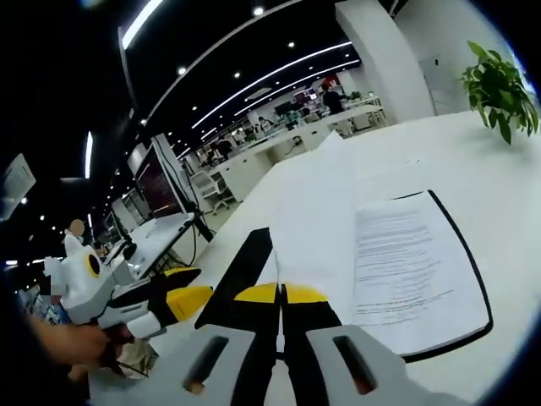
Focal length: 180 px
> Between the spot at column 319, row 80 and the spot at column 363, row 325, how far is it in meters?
7.39 metres
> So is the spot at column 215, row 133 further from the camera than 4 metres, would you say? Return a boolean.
true
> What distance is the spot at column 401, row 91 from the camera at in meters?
1.69 metres
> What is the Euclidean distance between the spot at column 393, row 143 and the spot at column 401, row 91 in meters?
2.21 metres
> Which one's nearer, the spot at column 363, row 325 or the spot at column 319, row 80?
the spot at column 363, row 325
